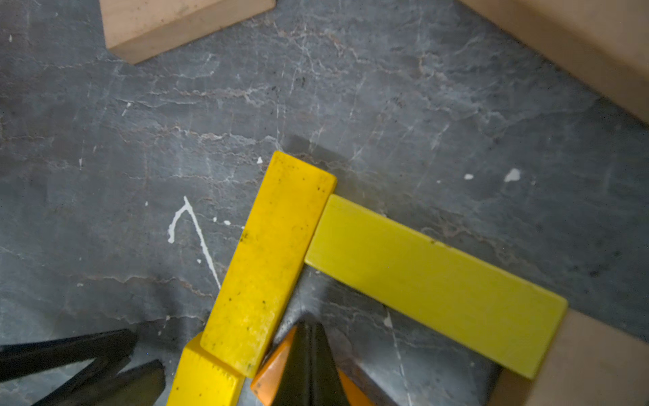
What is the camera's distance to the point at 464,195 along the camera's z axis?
9.7cm

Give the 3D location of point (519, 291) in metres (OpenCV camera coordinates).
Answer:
(0.073, 0.029, 0.080)

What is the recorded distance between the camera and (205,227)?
119 millimetres

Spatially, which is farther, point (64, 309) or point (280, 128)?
point (64, 309)

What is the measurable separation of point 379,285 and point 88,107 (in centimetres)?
18.5

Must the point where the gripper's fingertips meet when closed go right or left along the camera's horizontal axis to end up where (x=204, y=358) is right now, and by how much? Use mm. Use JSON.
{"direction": "left", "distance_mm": 49}

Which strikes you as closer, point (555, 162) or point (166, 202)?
point (555, 162)

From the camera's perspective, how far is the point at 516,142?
0.093m

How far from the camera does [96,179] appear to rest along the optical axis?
133 millimetres

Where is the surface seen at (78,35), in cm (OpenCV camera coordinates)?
(-14.1, -9.5, 13.7)

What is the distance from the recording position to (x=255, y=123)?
11.5 cm

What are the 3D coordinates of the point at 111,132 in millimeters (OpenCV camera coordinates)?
(-116, -38, 131)

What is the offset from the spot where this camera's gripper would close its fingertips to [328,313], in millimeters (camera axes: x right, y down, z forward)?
(7, -2, 11)

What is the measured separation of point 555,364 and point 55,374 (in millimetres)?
249

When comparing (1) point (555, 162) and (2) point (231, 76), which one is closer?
(1) point (555, 162)

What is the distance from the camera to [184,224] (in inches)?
4.78

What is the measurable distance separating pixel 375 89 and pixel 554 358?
115 mm

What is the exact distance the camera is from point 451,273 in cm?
8.4

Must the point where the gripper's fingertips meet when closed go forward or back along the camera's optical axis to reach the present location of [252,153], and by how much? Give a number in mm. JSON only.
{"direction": "forward", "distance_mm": 20}

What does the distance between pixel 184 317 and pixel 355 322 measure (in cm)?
9.0

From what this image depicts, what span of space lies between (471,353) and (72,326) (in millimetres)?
213

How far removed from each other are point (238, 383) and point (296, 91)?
0.129 metres

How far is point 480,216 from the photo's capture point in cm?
9.6

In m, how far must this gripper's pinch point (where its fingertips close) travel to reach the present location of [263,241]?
0.042

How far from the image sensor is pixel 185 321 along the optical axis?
0.121 m
